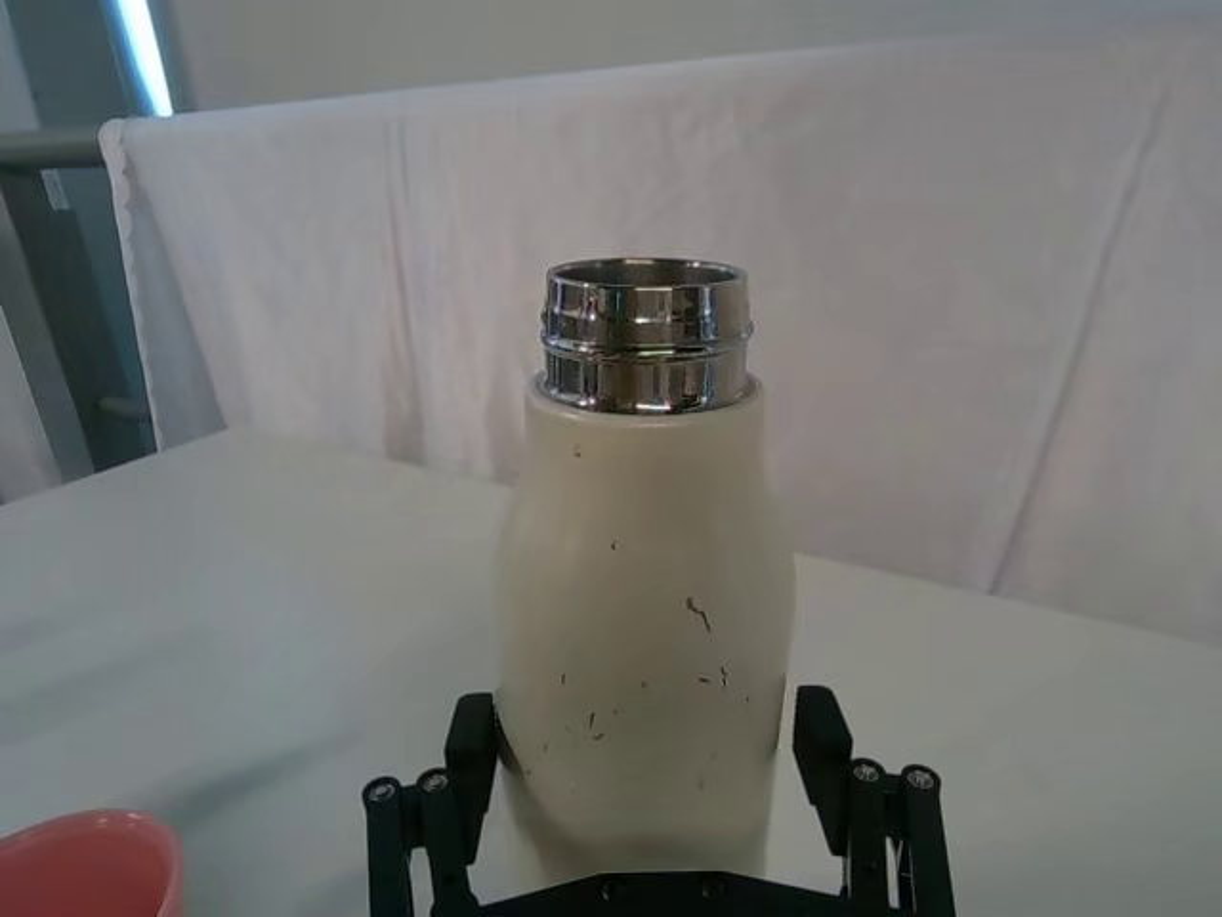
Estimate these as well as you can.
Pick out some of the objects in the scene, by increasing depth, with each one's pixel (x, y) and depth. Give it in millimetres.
1. pink cup: [105, 862], 205 mm
2. white cloth: [925, 234], 448 mm

